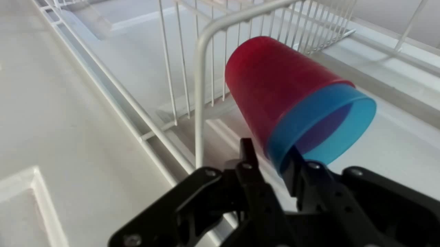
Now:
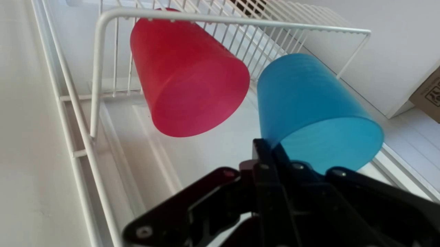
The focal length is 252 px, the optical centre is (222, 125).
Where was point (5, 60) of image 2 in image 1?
[71, 114]
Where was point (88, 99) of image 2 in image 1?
[170, 128]
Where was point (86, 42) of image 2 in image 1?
[135, 71]
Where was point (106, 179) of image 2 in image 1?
hidden
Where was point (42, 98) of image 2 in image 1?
[123, 141]
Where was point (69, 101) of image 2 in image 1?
[153, 137]
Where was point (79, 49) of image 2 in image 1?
[133, 81]
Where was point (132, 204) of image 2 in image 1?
hidden
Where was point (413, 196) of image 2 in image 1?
on the gripper
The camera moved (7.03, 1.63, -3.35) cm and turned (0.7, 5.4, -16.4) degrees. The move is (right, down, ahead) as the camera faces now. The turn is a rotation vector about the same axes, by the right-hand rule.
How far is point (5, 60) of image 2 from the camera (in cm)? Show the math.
Same point in image 1: (71, 114)
Lens distortion: small
With the camera's turn undone = (71, 114) rotated by (-0.7, -5.4, 16.4) degrees = (47, 68)
Parallax in x = 47 - 5 = 42 px
Pixels from centre = 47 - 222 = -175 px
Depth = (focal length * move right - pixels from centre * move ahead) / parallax = (252 * 7.03 - (-175) * (-3.35)) / 42 = (1771.56 - 586.25) / 42 = 1185.31 / 42 = 28.2 cm
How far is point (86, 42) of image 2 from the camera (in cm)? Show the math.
Same point in image 1: (135, 71)
Lens distortion: small
With the camera's turn undone = (135, 71) rotated by (-0.7, -5.4, 16.4) degrees = (127, 46)
Parallax in x = 127 - 86 = 41 px
Pixels from centre = 127 - 222 = -95 px
Depth = (focal length * move right - pixels from centre * move ahead) / parallax = (252 * 7.03 - (-95) * (-3.35)) / 41 = (1771.56 - 318.25) / 41 = 1453.31 / 41 = 35.4 cm
